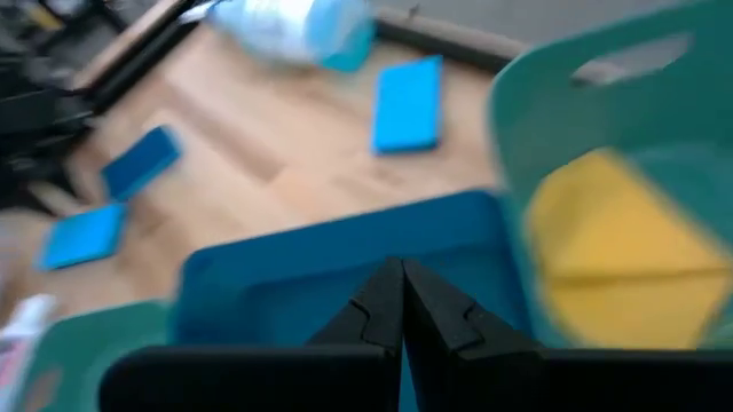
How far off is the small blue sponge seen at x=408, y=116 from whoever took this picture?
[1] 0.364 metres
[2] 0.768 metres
1
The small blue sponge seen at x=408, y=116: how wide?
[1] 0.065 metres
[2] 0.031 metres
1
